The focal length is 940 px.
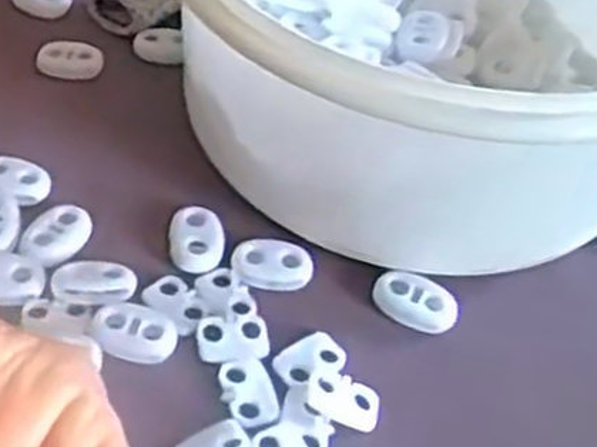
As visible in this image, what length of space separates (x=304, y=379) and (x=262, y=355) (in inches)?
0.49

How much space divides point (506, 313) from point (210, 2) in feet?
0.388

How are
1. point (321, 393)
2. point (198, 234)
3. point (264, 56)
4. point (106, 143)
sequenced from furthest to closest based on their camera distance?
point (106, 143) → point (198, 234) → point (321, 393) → point (264, 56)

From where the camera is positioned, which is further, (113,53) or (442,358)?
(113,53)

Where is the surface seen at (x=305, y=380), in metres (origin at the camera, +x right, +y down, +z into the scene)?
(0.001, 0.040, 0.245)

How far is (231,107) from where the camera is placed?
263mm

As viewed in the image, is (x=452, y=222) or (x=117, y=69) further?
(x=117, y=69)

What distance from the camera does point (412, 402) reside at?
9.77 inches

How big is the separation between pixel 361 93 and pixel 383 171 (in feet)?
0.141

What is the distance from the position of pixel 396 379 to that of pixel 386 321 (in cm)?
1.8

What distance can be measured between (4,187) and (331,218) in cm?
9.5

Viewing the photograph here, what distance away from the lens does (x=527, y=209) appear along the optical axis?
261 mm

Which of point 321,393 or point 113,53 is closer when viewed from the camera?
point 321,393

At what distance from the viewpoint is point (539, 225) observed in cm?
26.7

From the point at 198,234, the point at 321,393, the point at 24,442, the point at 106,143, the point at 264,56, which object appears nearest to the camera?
the point at 24,442

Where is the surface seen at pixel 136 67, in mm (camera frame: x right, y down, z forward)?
(-57, -55, 323)

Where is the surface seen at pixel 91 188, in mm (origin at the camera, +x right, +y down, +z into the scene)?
(-64, -11, 286)

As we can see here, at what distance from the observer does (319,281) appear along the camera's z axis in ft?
0.878

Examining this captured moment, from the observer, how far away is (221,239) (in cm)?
26.9

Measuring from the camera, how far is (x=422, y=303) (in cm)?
26.2

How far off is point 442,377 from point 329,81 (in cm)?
8.7

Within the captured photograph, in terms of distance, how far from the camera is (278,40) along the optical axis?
0.217 metres

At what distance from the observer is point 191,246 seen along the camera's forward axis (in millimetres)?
266
